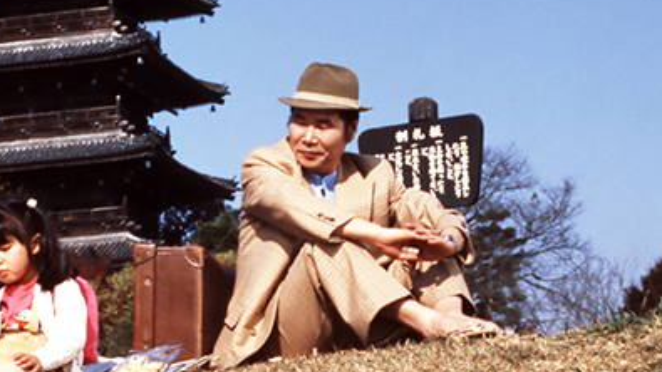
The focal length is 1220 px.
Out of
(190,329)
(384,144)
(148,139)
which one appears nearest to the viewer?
(190,329)

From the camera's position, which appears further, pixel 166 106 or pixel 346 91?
pixel 166 106

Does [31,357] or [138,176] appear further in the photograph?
[138,176]

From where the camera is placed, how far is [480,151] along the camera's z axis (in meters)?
11.0

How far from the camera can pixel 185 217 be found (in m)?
36.3

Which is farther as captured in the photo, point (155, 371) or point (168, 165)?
point (168, 165)

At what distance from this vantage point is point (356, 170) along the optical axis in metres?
5.37

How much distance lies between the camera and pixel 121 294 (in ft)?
73.2

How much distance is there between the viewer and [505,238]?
29.1 m

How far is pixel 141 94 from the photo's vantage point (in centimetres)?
2742

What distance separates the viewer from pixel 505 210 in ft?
95.2

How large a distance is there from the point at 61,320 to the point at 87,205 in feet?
73.1

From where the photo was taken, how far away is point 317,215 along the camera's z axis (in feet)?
15.6

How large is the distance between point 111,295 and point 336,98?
58.4 ft

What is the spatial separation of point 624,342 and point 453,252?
0.92m

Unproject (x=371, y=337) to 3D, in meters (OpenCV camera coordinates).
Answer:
(0.16, 0.61, 4.96)

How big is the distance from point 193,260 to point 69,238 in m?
20.8

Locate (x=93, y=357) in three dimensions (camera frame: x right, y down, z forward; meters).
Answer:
(-1.01, 0.73, 5.15)

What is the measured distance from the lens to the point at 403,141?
35.8 feet

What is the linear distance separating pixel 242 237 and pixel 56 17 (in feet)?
74.4

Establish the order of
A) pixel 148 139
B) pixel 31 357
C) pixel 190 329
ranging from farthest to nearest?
pixel 148 139 > pixel 190 329 > pixel 31 357

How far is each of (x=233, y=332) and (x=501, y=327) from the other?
107 centimetres

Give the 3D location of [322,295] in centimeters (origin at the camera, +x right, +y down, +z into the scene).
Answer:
(-3, 44, 493)
